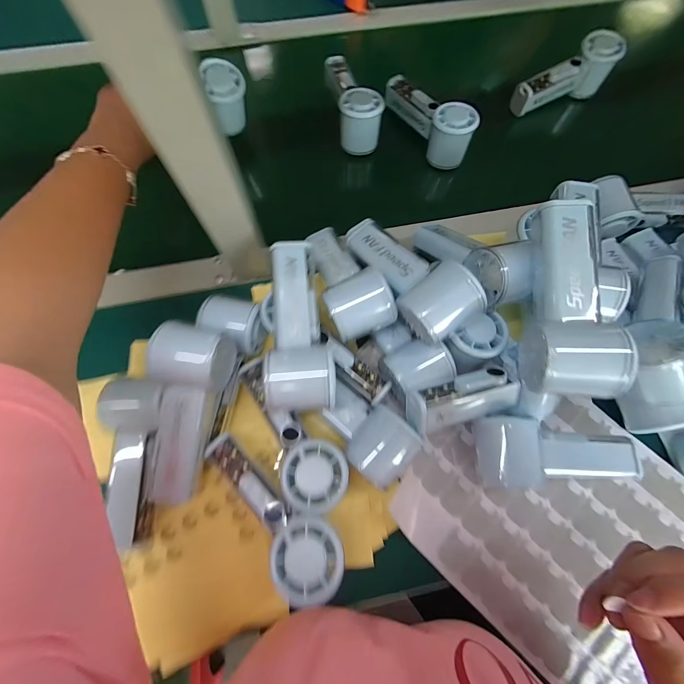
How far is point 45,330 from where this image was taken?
198 millimetres

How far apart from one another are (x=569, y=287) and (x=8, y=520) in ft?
1.200

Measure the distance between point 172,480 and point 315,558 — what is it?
0.137 meters

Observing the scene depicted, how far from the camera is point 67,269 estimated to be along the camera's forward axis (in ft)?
0.696

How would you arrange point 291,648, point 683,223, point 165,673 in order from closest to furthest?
point 291,648 < point 165,673 < point 683,223

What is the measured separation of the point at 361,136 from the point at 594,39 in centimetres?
37.1

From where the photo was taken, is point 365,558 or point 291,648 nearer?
point 291,648

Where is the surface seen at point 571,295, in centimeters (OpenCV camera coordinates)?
(17.6, -3.6, 24.3)

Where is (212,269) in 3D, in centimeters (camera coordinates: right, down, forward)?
(-16.0, -8.9, 39.0)

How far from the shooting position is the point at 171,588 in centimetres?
28.5

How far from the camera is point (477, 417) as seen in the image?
0.975ft

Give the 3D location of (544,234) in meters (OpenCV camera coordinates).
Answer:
(0.165, -0.087, 0.258)

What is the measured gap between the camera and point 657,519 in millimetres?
308

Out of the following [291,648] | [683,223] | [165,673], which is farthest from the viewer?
[683,223]

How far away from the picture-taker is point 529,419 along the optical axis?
298 millimetres

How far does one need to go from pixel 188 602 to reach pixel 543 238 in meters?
0.438

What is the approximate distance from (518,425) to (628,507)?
147mm

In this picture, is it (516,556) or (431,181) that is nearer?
(516,556)

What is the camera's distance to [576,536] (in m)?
0.303

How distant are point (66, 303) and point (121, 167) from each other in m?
0.135

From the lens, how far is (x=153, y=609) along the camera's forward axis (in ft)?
0.922

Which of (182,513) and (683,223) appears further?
(683,223)

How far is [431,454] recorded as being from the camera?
0.322 metres
